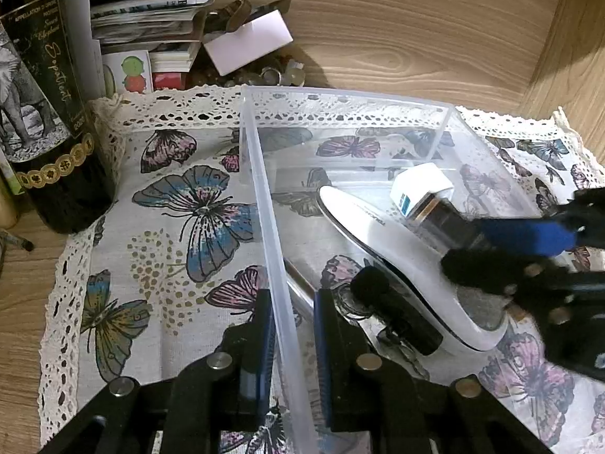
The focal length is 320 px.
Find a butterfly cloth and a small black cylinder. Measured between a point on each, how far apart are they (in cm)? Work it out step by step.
Butterfly cloth: pixel (172, 247), depth ≈ 19.3 cm
Small black cylinder: pixel (394, 310), depth ≈ 15.5 cm
Offset across the image ≈ 13.2 cm
Depth offset = 19.3 − 15.5 = 3.8 cm
Distance = √(offset across the image² + depth offset²) = √(13.2² + 3.8²) = 13.7 cm
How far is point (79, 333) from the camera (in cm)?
14.5
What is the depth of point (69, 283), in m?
0.168
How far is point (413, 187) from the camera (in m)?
0.214
